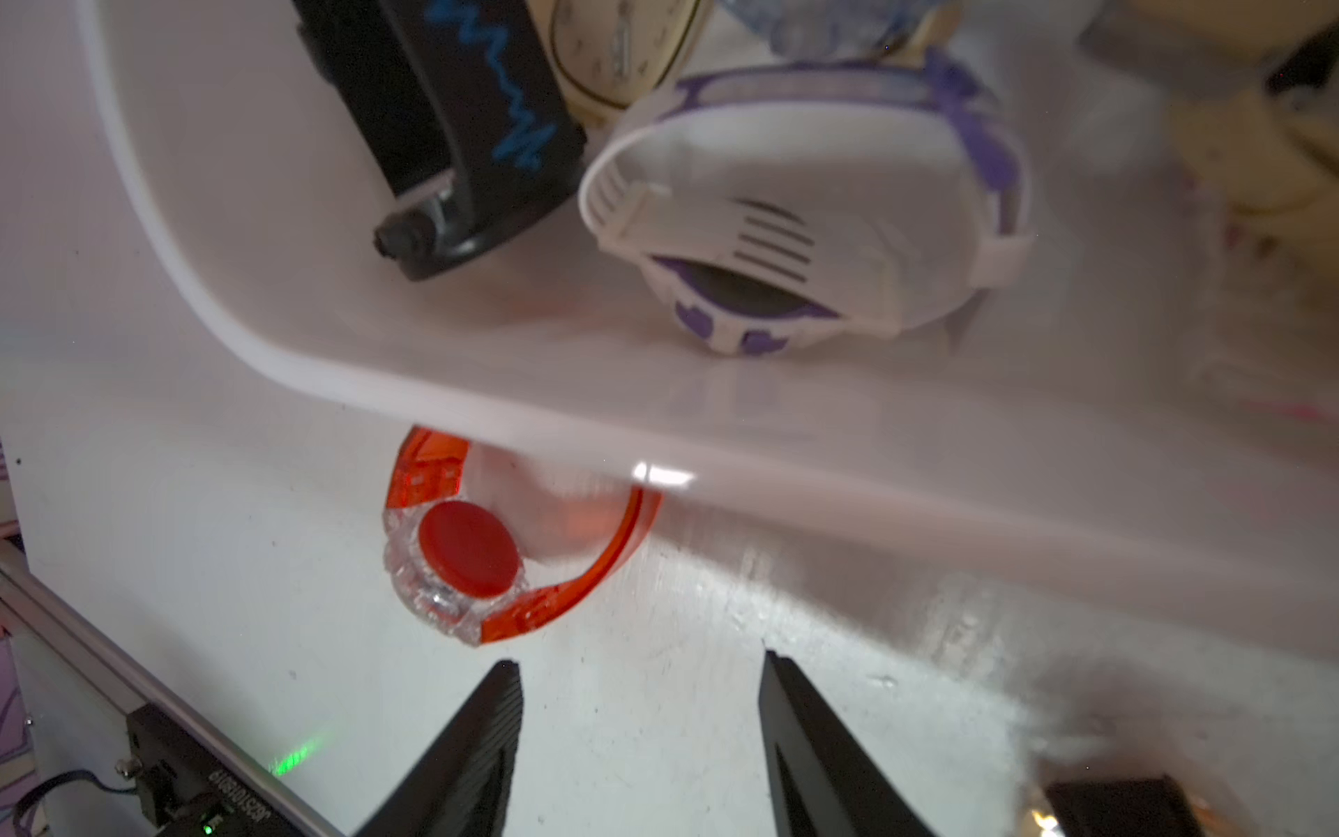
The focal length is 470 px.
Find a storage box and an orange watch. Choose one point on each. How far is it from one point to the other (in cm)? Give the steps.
Storage box: at (239, 217), depth ≈ 8.1 cm
Orange watch: at (464, 559), depth ≈ 12.5 cm
Difference across the image ≈ 7.1 cm
Depth difference = 12.5 - 8.1 = 4.4 cm
Total distance = √(difference across the image² + depth difference²) = √(7.1² + 4.4²) = 8.4 cm
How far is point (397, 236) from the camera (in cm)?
8.4
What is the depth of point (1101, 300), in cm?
8.5
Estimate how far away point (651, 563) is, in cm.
13.2
